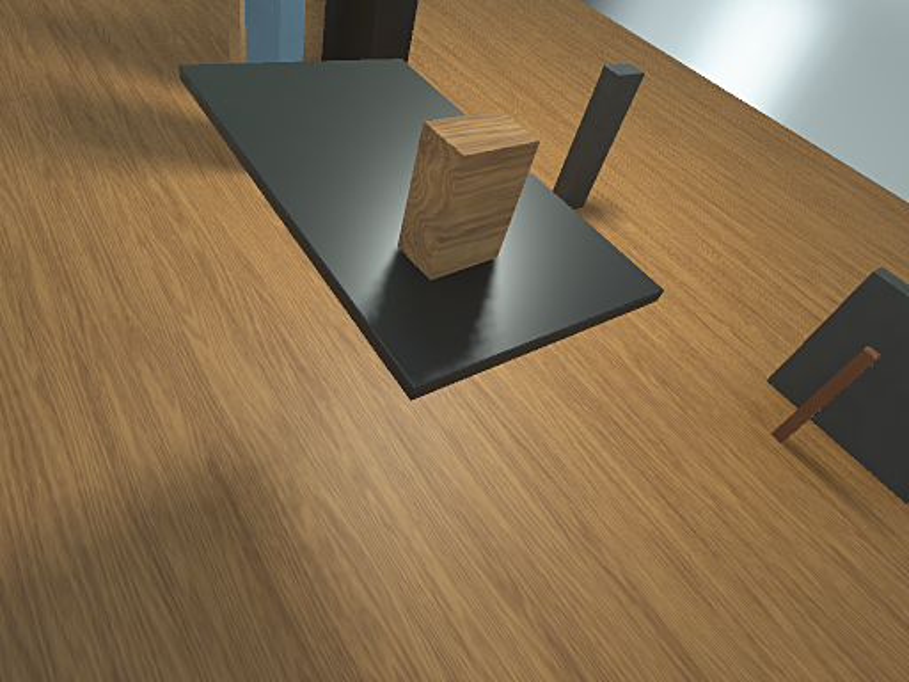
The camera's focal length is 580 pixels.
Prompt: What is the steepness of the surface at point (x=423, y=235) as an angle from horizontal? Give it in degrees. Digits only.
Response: 90

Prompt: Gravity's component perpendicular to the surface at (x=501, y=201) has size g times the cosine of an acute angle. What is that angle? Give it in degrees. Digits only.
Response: 90

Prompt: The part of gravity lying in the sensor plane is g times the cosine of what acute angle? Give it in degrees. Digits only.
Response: 45

